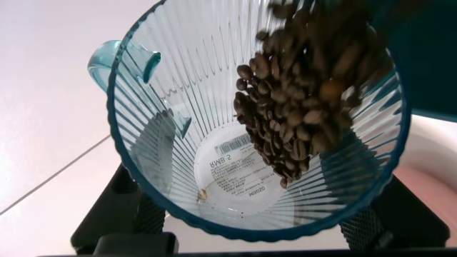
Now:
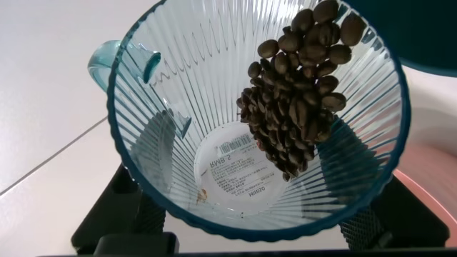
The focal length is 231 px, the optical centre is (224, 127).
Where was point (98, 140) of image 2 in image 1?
[101, 156]
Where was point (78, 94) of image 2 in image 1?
[84, 113]
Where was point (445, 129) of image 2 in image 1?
[434, 153]
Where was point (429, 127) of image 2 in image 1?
[420, 150]
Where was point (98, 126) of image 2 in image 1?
[102, 143]
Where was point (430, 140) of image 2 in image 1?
[422, 163]
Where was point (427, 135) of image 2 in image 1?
[418, 158]
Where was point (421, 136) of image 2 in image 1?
[413, 159]
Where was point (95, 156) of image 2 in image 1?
[98, 173]
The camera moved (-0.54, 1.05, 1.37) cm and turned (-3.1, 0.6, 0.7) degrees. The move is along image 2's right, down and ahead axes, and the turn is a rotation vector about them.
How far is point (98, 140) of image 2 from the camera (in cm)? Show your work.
In image 1: (101, 156)
Lens distortion: small
Corrected for the turn = (101, 156) rotated by (3.1, -0.6, -0.7) degrees = (99, 145)
Disparity in y = 145 - 140 = 5 px, too small to triangulate
Depth by eye: about 36.5 cm
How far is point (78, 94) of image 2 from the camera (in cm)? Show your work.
In image 1: (84, 113)
Lens distortion: small
Corrected for the turn = (84, 113) rotated by (3.1, -0.6, -0.7) degrees = (80, 102)
Disparity in y = 102 - 94 = 8 px, too small to triangulate
Depth by eye: about 36.8 cm
